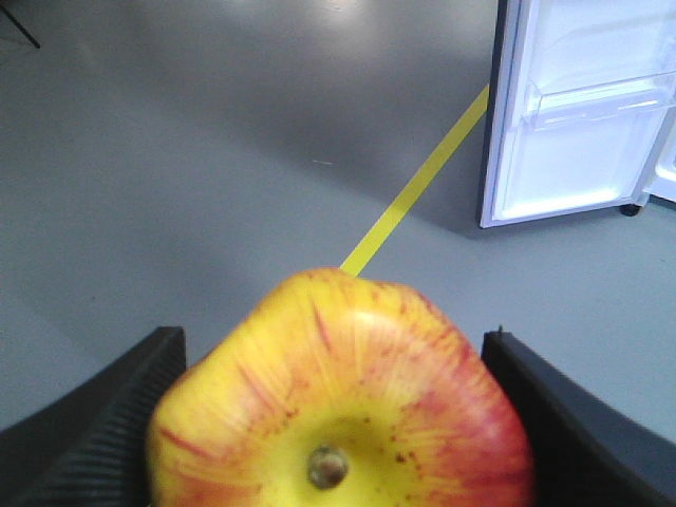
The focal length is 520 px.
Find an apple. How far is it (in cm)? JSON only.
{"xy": [345, 396], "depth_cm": 9.2}
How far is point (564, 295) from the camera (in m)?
1.210
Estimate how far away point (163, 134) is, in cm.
182.4
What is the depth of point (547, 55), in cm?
93.4
